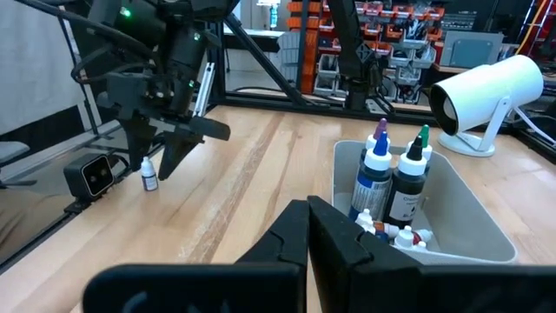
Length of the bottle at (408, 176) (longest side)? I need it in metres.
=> It's 0.106 m long.
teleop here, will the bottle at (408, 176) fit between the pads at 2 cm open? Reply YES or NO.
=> NO
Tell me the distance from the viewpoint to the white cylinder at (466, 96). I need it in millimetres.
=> It's 498 mm away.
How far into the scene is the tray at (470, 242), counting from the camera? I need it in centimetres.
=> Maybe 26.9 cm.
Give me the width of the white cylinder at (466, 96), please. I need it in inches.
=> About 3.4 in.
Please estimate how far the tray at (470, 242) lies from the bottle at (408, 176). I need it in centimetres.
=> roughly 8.3 cm
